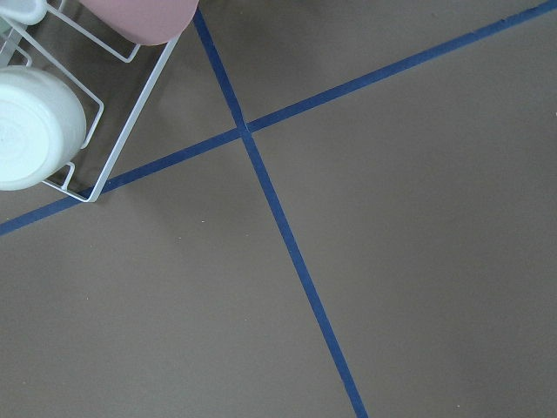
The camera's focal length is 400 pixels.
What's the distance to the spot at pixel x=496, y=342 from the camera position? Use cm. 39.1 cm
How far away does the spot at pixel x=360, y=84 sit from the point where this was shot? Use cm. 38.2 cm
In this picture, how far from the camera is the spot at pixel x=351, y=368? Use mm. 388 mm
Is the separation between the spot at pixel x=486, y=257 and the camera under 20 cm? No
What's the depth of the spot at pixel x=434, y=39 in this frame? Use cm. 38.3 cm
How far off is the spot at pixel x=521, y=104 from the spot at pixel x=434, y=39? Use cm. 10.4 cm
